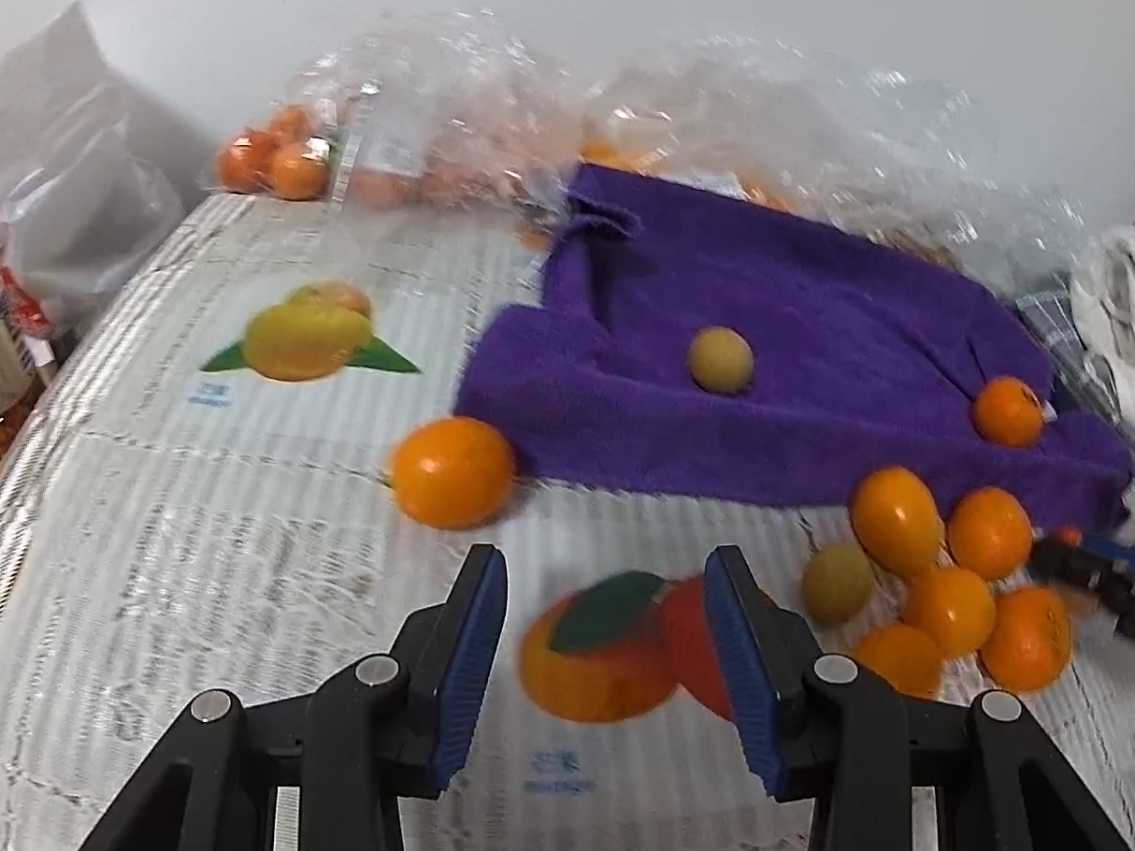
- Can I get the width of the lone orange? Use cm. A rough figure will do.
- roughly 4cm
- How far into the scene is the lone orange, counting from the camera? Use cm. A rough figure will do.
- roughly 15cm
- From where the camera stands, is the tablecloth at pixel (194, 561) or the towel closer?
- the tablecloth
